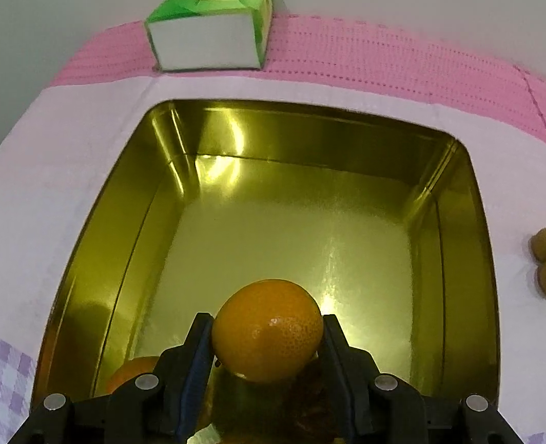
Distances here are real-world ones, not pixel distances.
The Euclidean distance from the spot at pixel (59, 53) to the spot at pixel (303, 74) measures 41.8 centimetres.
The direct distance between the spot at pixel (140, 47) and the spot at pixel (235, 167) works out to 22.6 centimetres.
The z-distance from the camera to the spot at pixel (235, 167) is 19.2 centimetres.
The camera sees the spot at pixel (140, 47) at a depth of 29.1 centimetres.
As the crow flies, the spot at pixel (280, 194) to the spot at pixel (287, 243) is 3.1 centimetres.
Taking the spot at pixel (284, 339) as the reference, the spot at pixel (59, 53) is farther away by 27.7 centimetres.
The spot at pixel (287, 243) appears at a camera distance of 16.7 centimetres.
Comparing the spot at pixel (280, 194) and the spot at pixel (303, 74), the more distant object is the spot at pixel (303, 74).
